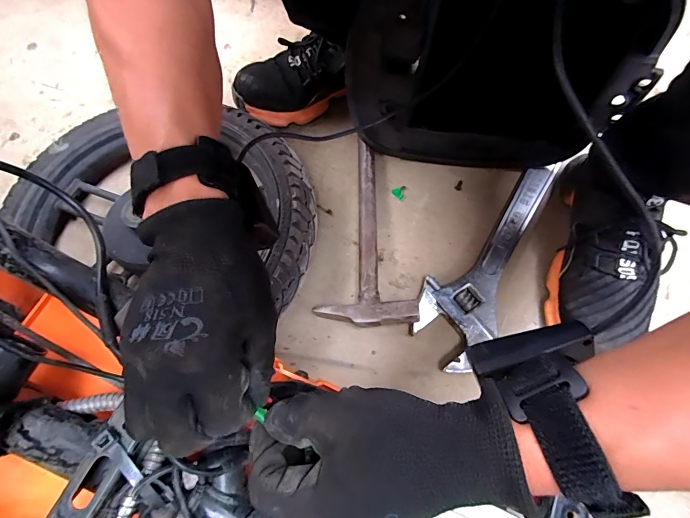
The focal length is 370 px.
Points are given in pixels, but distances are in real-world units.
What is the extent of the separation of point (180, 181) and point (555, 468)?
23.4 cm

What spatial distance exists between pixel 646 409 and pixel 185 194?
0.241 meters

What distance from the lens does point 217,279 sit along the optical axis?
0.200 meters

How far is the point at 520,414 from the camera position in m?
0.167

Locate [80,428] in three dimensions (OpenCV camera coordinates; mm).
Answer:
(-182, 117, 254)

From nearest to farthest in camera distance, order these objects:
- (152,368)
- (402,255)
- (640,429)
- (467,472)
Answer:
1. (640,429)
2. (467,472)
3. (152,368)
4. (402,255)

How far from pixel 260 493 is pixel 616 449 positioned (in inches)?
6.68

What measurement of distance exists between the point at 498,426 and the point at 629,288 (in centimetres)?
31.4

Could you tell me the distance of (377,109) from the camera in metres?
0.461

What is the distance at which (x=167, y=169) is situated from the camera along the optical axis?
0.708 feet

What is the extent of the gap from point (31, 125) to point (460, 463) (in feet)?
2.476

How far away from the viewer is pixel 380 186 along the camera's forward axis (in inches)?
20.00

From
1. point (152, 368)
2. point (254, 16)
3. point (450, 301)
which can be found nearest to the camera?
point (152, 368)

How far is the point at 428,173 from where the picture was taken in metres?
0.513

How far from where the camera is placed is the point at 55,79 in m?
0.611

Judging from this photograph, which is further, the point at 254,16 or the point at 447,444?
the point at 254,16

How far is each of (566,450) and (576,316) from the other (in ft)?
0.925

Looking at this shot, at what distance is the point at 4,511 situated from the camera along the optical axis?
0.940 ft

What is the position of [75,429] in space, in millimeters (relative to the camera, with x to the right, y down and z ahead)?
(-185, 117, 253)

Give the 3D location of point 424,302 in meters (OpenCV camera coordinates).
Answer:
(0.093, 0.051, 0.431)

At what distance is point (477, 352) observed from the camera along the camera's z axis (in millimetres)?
236

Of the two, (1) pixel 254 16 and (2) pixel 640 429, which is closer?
(2) pixel 640 429

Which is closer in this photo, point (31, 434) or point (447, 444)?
point (447, 444)
